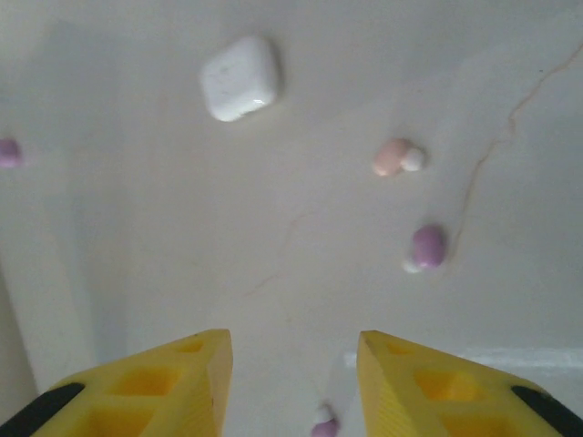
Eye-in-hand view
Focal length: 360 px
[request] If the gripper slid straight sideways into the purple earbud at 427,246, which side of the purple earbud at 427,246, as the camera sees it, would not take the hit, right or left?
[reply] right
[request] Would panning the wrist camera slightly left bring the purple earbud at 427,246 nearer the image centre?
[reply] no
